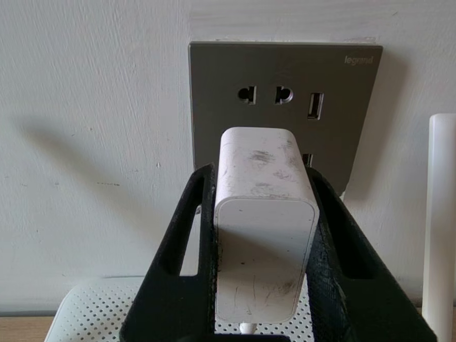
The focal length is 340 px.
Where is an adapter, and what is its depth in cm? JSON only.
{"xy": [265, 227], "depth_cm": 9.7}
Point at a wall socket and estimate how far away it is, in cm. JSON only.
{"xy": [335, 77], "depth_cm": 15.9}
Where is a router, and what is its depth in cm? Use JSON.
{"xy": [93, 315], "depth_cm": 20.5}
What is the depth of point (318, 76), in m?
0.158
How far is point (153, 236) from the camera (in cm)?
21.8
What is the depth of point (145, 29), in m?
0.153
